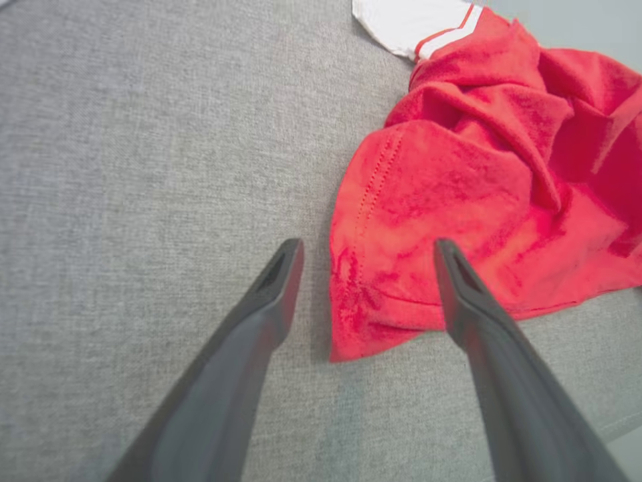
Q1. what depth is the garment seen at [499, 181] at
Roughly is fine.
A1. 16 cm

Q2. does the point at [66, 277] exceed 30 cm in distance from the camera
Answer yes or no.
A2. no

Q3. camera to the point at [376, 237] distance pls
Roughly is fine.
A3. 14 cm

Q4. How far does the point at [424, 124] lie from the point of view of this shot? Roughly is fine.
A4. 15 cm

